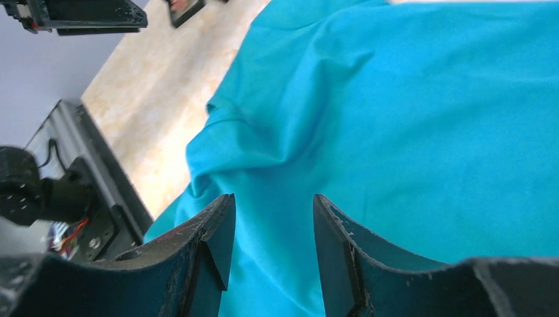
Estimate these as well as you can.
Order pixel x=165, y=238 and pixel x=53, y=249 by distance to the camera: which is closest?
pixel x=165, y=238

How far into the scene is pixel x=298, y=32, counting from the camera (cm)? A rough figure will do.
35 centimeters

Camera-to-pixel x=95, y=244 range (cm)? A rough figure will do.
41 centimeters

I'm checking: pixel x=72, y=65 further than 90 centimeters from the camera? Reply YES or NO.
NO

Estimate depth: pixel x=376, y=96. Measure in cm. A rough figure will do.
28 centimeters

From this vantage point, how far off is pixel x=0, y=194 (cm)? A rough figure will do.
33 centimeters

